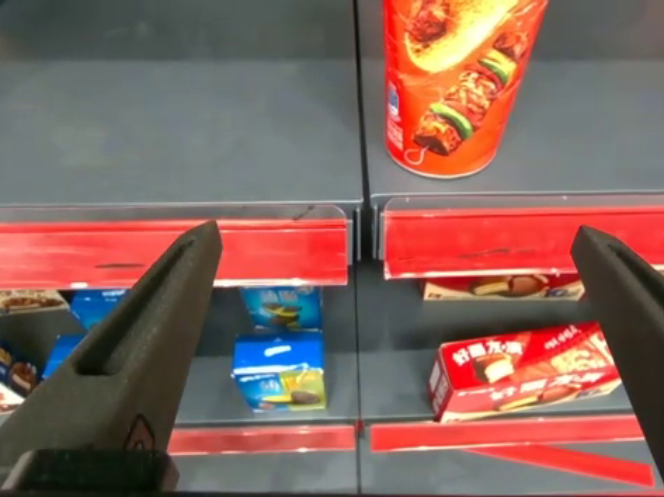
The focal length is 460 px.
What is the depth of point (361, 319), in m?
0.584
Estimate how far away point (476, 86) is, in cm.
20.5
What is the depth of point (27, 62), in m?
0.322
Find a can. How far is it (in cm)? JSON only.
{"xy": [458, 41], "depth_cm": 18.9}
